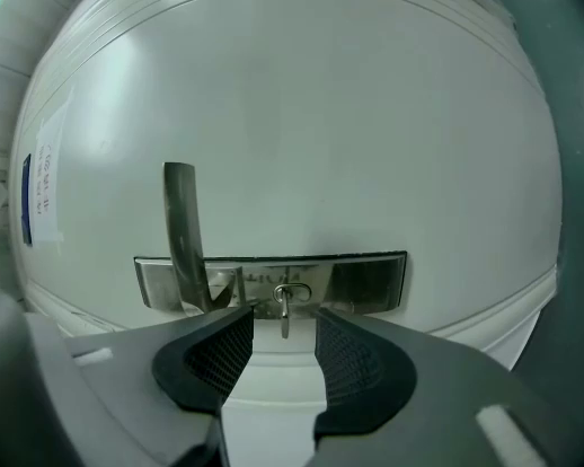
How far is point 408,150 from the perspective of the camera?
0.14m

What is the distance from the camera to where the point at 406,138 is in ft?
0.45

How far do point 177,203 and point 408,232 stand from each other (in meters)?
0.21

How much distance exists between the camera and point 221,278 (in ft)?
0.50

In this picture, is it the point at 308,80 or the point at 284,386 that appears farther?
the point at 284,386

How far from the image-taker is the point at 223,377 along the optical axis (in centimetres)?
6.5

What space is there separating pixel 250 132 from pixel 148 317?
242mm

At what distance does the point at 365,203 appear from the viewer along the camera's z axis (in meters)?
0.15

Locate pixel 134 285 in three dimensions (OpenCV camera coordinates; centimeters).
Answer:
(-18.5, 6.3, 15.3)

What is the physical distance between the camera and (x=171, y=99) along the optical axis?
12.7cm

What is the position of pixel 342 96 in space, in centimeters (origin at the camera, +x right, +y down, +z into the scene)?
(4.9, -13.0, 13.2)

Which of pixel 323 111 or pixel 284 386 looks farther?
pixel 284 386

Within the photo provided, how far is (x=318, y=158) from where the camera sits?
141mm

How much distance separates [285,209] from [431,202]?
0.497 feet

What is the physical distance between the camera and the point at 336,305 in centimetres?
16.2

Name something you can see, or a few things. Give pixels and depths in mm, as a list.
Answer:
- small metal key (283, 305): 157 mm
- lever handle (185, 228): 113 mm

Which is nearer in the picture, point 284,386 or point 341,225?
point 341,225

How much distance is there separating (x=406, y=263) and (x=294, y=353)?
158 mm
